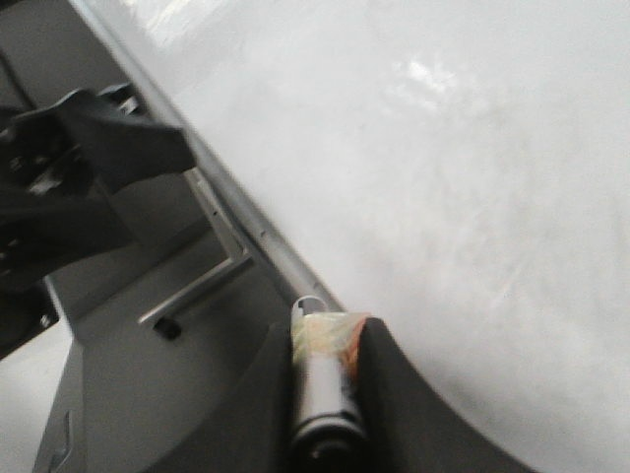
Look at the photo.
**Question:** The white marker located at [321, 393] is how far from the surface at [427, 88]?
**Answer:** 20 centimeters

**Question:** what depth is the white marker located at [321, 393] at
**Answer:** 9 centimeters

**Question:** What is the distance between the camera and the surface at [296, 377]?
**Answer:** 10 centimeters

